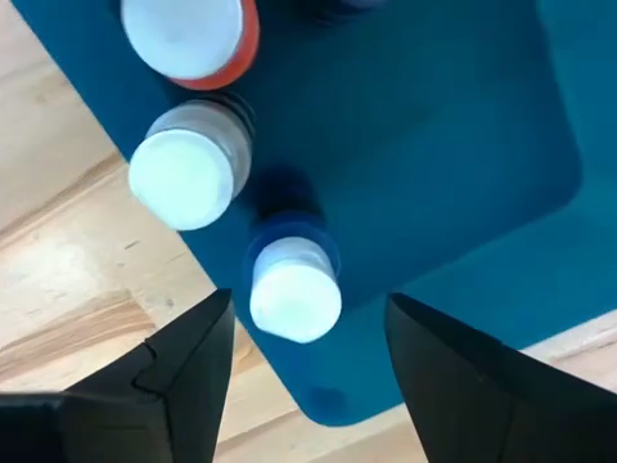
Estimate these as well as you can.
The small white-capped bottle at (295, 293) and point (273, 435) are 20 centimetres apart.
From the viewpoint of this photo, point (444, 153) is 22 centimetres away.
In the real scene, point (548, 242) and point (44, 180) are separated by 26 centimetres, point to point.
